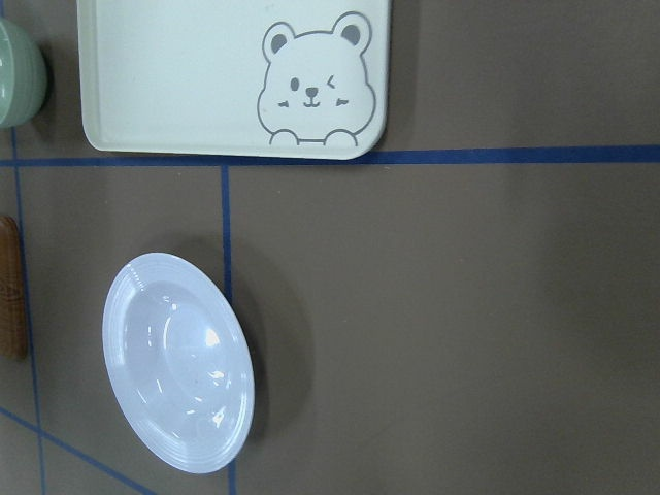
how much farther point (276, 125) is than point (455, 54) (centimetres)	8
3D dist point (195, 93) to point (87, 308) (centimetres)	33
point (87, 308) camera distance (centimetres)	61
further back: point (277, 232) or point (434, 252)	point (277, 232)
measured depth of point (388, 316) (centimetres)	38
